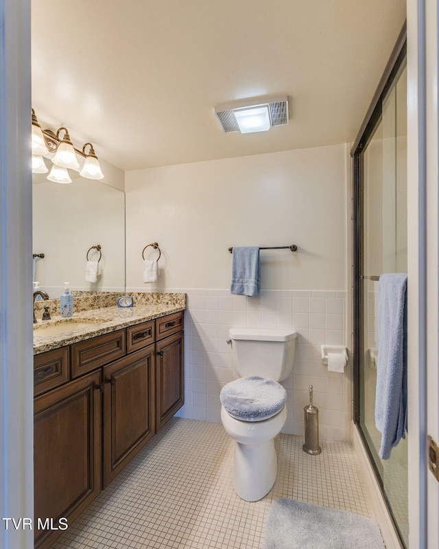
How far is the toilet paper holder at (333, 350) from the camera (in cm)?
193.7
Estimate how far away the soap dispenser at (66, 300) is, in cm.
177.8
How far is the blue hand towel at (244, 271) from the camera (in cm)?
203.7
